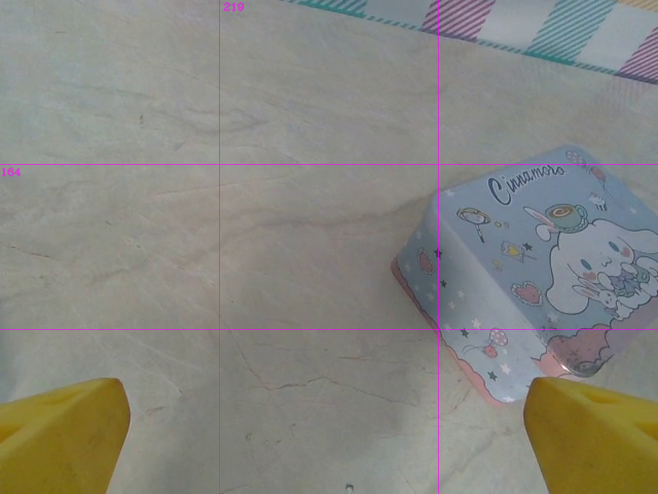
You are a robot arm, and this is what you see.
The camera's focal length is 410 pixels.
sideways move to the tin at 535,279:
12 cm to the right
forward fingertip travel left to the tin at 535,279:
13 cm
